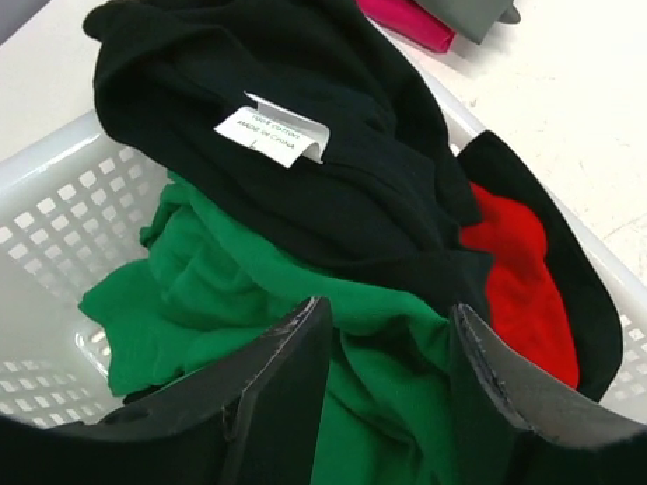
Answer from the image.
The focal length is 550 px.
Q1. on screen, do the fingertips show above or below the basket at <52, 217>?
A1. below

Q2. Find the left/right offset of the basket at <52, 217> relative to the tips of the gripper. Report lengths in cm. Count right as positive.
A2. -15.5

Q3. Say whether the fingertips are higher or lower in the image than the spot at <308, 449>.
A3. higher

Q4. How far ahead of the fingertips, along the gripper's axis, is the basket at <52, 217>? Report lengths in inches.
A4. 3.3

